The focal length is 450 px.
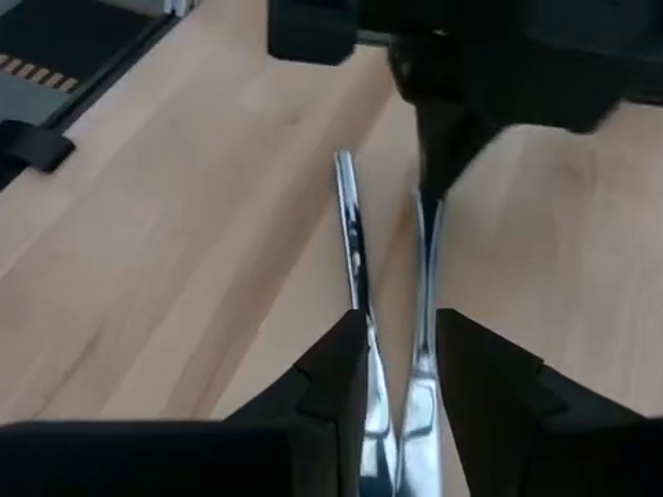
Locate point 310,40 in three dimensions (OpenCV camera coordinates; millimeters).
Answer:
(-8, -78, 168)

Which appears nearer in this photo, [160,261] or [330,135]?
[160,261]

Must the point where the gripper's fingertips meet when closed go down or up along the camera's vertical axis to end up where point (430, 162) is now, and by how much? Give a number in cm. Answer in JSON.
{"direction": "up", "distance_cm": 6.4}

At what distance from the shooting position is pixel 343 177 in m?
0.268

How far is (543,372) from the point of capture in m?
0.071

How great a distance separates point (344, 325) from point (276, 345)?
0.429ft

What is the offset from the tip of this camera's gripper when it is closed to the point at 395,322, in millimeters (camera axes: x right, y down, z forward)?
(15, 18, 114)

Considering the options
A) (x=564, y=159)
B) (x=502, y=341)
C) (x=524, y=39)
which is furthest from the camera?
(x=564, y=159)

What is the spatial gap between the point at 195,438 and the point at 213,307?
202 mm

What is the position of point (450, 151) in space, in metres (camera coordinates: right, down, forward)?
(0.059, -0.048, 0.217)

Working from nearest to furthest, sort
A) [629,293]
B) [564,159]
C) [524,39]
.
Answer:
[524,39] → [629,293] → [564,159]

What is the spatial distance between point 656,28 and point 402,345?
0.157m

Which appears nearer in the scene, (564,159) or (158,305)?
(158,305)

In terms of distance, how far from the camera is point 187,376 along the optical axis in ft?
0.697

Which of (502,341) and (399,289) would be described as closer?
(502,341)

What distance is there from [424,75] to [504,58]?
5.6 centimetres

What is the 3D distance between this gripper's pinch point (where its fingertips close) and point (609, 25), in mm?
105

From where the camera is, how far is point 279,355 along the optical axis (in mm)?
215

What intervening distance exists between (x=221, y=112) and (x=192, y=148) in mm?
35

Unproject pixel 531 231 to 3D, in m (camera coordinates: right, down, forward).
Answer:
(0.113, -0.010, 0.247)

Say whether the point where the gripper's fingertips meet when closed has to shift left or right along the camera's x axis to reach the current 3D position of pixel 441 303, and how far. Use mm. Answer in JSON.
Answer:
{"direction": "right", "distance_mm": 40}

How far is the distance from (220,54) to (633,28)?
282mm

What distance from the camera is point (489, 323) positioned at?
0.220 meters

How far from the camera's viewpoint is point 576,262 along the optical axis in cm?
23.5

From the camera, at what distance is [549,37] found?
12.3cm

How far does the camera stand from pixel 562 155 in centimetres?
27.5

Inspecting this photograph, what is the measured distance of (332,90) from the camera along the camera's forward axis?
311mm
